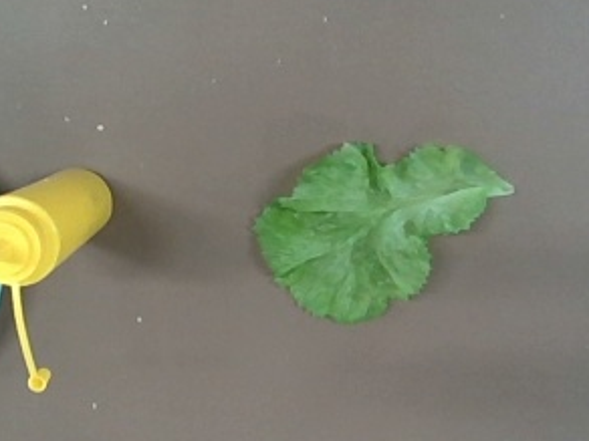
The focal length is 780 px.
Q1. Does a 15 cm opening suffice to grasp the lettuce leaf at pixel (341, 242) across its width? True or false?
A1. True

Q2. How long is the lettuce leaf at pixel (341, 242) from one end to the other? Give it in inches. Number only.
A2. 5.7

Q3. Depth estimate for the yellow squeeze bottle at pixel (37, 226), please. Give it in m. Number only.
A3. 0.392

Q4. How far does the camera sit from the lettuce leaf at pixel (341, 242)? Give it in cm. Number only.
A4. 53.1

